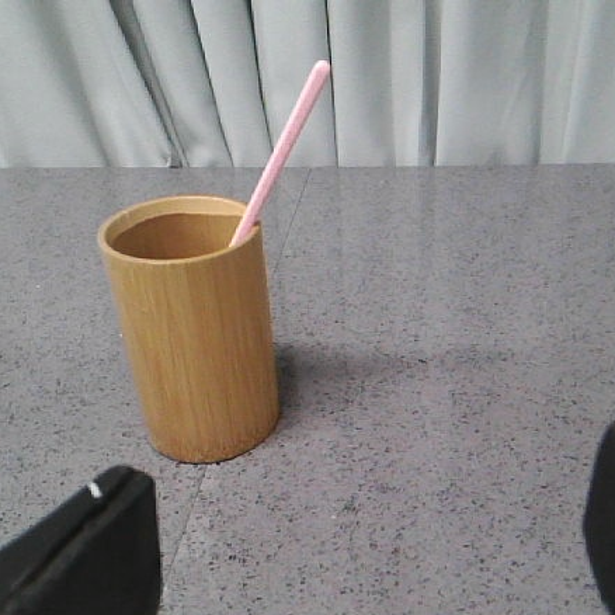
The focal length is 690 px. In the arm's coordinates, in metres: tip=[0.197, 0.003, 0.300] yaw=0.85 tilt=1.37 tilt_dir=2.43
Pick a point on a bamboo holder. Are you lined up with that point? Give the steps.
Bamboo holder: at (193, 330)
Where the gripper would land if it went straight down: below the image
Gap right in the image ≈ -0.091 m
Gap up in the image ≈ 0.209 m
Image right, in the arm's axes = (cos(yaw), sin(yaw)) = (cos(0.85), sin(0.85)) = (0.660, 0.751)
Image up, in the arm's axes = (-sin(yaw), cos(yaw)) = (-0.751, 0.660)
Move = gap right * image right + gap up * image up = -0.091 * (0.660, 0.751) + 0.209 * (-0.751, 0.660) = (-0.217, 0.070) m
Target = tip + move = (0.197, 0.003) + (-0.217, 0.070) = (-0.020, 0.073) m
Length of the move = sqrt((-0.217)^2 + 0.070^2) = 0.228 m
Lined up (within 0.02 m)? 0.228 >= 0.02, so no
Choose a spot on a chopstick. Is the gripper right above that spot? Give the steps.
Chopstick: at (281, 153)
Where the gripper would land if it went straight down: below the image
Gap right in the image ≈ -0.039 m
Gap up in the image ≈ 0.245 m
Image right, in the arm's axes = (cos(yaw), sin(yaw)) = (cos(0.85), sin(0.85)) = (0.660, 0.751)
Image up, in the arm's axes = (-sin(yaw), cos(yaw)) = (-0.751, 0.660)
Move = gap right * image right + gap up * image up = -0.039 * (0.660, 0.751) + 0.245 * (-0.751, 0.660) = (-0.210, 0.132) m
Target = tip + move = (0.197, 0.003) + (-0.210, 0.132) = (-0.013, 0.135) m
Length of the move = sqrt((-0.210)^2 + 0.132^2) = 0.248 m
Lined up (within 0.02 m)? 0.248 >= 0.02, so no
